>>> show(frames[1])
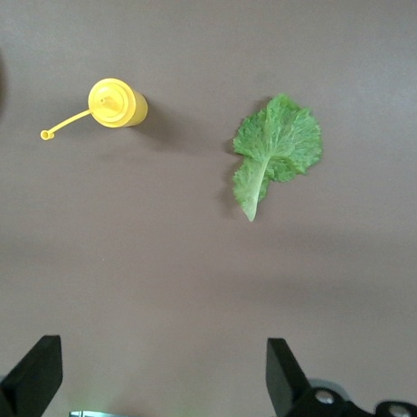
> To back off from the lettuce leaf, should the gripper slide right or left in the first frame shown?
Left
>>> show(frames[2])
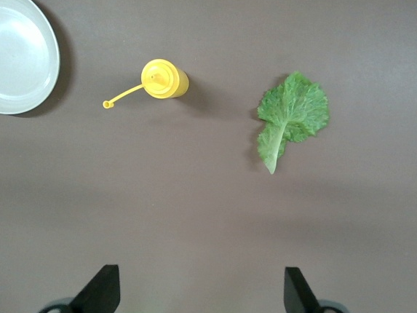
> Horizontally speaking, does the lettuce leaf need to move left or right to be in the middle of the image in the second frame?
Left
